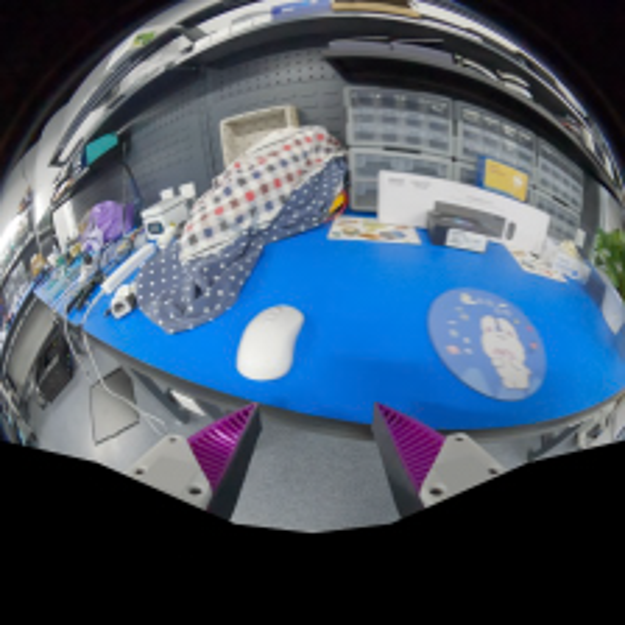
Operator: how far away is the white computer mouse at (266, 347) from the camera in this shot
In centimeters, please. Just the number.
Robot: 26.9
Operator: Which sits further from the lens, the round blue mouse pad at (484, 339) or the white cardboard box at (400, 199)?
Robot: white cardboard box
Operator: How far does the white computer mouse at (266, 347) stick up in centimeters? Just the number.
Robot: 3.1
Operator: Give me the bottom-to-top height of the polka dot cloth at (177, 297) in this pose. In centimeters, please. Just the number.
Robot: 12.9
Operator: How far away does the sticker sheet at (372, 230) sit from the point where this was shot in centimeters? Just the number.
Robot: 55.4
